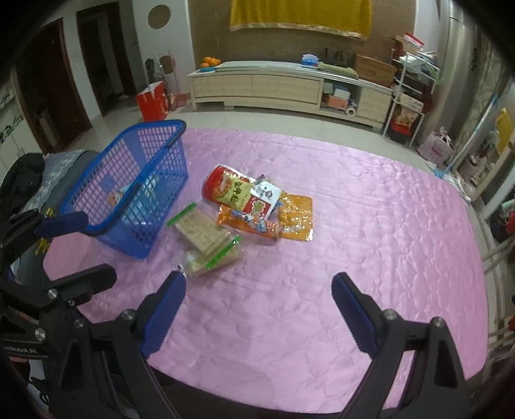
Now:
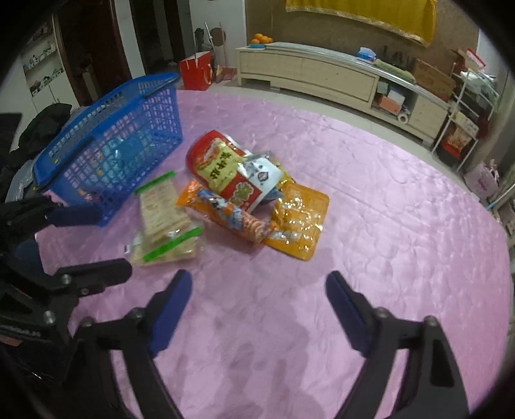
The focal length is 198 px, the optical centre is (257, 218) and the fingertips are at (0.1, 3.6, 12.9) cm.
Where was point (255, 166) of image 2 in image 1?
[262, 188]
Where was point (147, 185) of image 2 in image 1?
[177, 216]
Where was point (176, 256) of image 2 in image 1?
[227, 259]
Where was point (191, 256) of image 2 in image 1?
[236, 257]
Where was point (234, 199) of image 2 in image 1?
[253, 212]
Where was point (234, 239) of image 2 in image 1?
[261, 239]
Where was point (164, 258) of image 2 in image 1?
[220, 263]
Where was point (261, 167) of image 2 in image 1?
[265, 188]
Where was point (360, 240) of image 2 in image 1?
[339, 221]
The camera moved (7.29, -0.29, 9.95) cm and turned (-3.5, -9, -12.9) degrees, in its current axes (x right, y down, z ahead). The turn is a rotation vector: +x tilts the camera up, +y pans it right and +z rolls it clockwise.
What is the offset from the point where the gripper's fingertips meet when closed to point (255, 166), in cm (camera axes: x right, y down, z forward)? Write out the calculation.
Match in image 1: (262, 188)
Lens distortion: small
Corrected for the turn = (262, 188) rotated by (3.5, 9, 12.9) degrees = (302, 180)
Shift in x = 302 - 255 = 47 px
Pixels from centre = 302 - 257 = 45 px
Depth = (focal length * move right - pixels from centre * move ahead) / shift = (198 * 7.29 - 45 * 9.95) / 47 = (1443.42 - 447.75) / 47 = 995.67 / 47 = 21.2 cm
Right of the camera: about -0.2 cm
Down from the camera: about -5.7 cm
Offset = (right, down, depth) - fingertips = (-0.2, -5.7, 21.2) - (0.1, 3.6, 12.9) = (-0.3, -9.3, 8.3) cm
Is that point where the fingertips would close? no
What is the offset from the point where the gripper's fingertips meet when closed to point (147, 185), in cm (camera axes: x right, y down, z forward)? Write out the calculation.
Match in image 1: (177, 216)
Lens distortion: too large to triangulate
Depth by eye: about 24.4 cm
Right of the camera: about -15.5 cm
Down from the camera: about -4.7 cm
Offset = (right, down, depth) - fingertips = (-15.5, -4.7, 24.4) - (0.1, 3.6, 12.9) = (-15.6, -8.3, 11.5) cm
Is that point where the fingertips would close? no
